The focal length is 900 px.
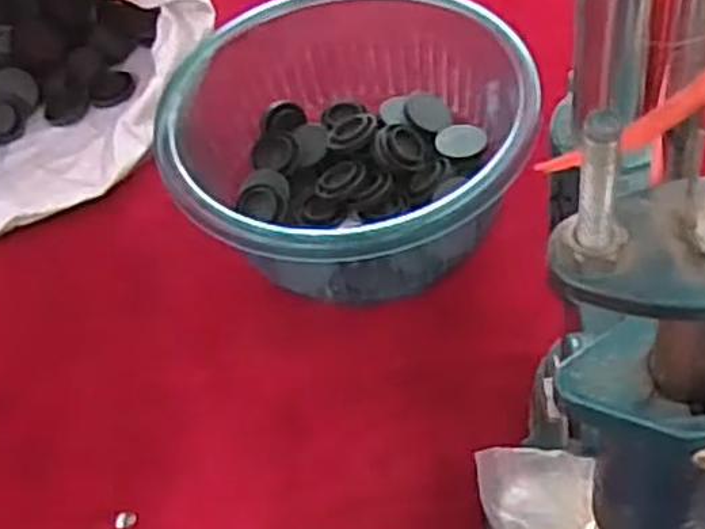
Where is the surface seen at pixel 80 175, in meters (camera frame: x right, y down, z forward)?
(-0.177, -0.058, 0.620)

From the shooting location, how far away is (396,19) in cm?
60.0

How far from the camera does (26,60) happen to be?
699 mm

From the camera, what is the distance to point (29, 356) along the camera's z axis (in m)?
0.549

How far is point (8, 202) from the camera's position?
618mm

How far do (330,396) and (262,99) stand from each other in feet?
0.685

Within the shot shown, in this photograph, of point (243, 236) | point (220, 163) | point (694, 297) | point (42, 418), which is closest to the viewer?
point (694, 297)

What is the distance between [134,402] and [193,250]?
105 millimetres

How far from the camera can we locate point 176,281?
56.1 cm

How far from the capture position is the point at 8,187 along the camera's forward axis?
0.633m

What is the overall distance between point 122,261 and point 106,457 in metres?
0.133

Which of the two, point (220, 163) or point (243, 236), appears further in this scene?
point (220, 163)

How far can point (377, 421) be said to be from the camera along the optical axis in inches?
19.32

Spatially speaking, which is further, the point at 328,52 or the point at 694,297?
the point at 328,52

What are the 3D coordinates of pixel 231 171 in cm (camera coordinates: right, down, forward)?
(-7.6, -5.9, 59.4)

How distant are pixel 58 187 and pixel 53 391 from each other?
0.148 metres

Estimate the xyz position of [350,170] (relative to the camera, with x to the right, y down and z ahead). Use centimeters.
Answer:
(0.0, -5.9, 57.7)

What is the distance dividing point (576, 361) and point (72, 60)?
0.559 meters

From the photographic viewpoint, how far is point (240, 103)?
1.945 ft

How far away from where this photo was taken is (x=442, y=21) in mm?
571

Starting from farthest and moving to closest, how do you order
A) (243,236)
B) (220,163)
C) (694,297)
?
(220,163) → (243,236) → (694,297)

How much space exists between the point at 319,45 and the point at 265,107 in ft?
0.178
